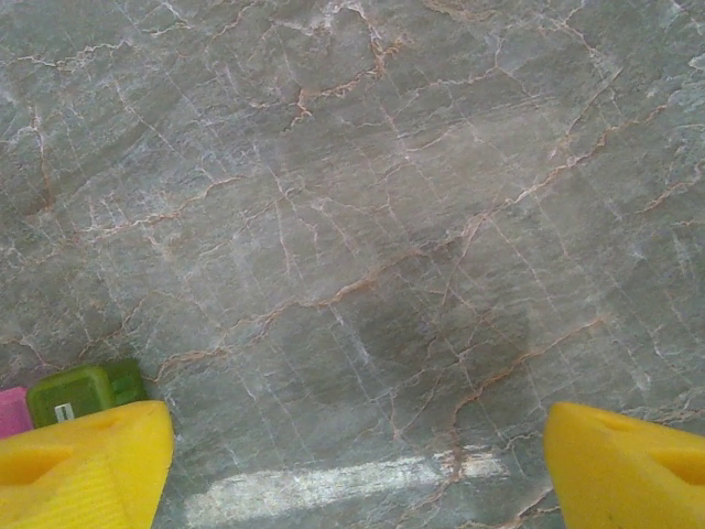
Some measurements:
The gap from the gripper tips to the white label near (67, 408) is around 109 millimetres.
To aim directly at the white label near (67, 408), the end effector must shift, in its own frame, down.
